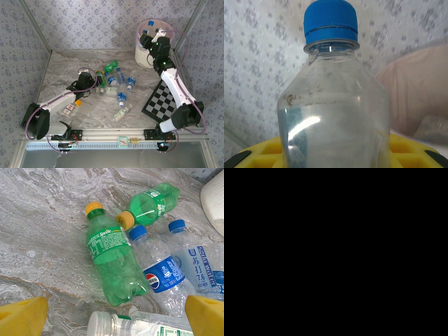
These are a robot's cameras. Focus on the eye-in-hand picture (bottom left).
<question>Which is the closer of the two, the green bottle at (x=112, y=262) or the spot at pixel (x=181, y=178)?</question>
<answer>green bottle at (x=112, y=262)</answer>
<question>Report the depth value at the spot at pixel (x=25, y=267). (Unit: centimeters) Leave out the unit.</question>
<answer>18.2</answer>
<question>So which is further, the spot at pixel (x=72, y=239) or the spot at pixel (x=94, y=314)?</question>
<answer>spot at pixel (x=72, y=239)</answer>
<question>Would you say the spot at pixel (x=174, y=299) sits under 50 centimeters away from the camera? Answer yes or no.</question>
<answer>yes</answer>
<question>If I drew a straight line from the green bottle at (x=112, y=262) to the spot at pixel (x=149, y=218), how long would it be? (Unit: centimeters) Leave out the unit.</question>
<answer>11.7</answer>
